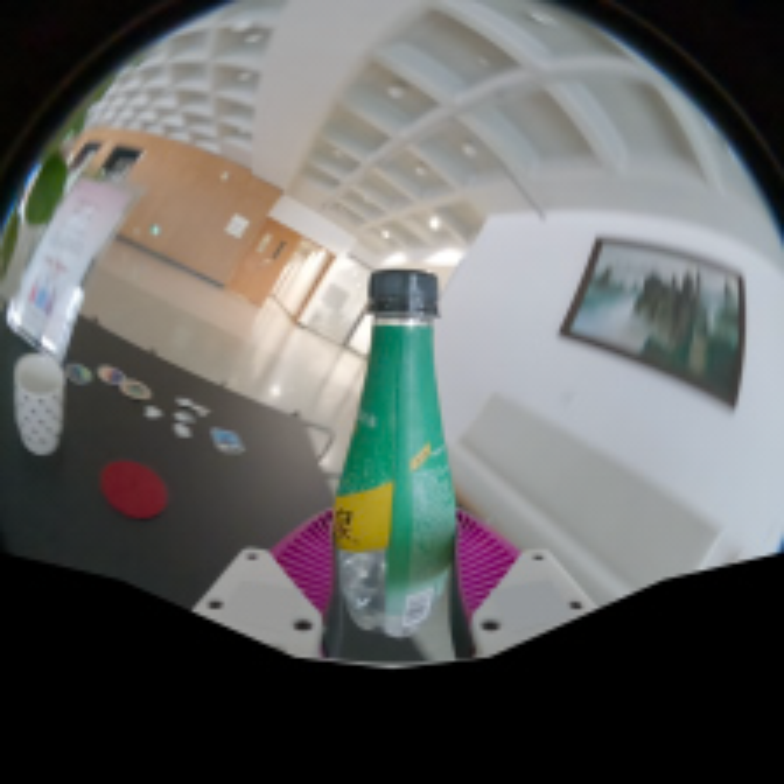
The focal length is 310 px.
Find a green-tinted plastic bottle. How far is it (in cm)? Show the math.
Pixel: (397, 495)
Endpoints: (351, 451), (445, 455)
Size in pixels = √((445 - 351)² + (455 - 451)²) = 94 px
Physical size ≈ 3.6 cm
Distance = focal length × physical size / size in pixels = 310 × 3.6 / 94 = 11.9 cm
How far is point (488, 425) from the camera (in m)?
2.139
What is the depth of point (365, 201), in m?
5.342
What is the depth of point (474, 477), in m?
1.299
